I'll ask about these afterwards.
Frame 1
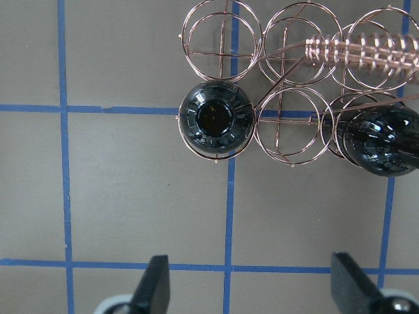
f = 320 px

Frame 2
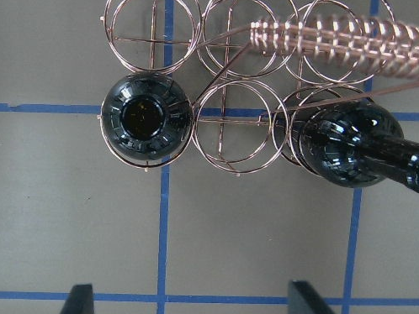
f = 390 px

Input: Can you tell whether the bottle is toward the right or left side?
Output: left
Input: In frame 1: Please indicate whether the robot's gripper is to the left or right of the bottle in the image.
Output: left
